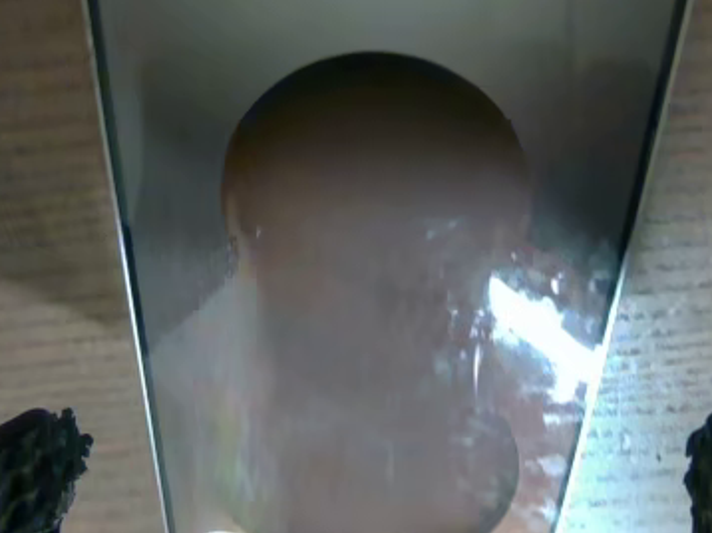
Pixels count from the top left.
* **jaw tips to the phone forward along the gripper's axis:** 1.5 cm
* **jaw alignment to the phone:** 0.1 cm to the right, 5.8 cm up
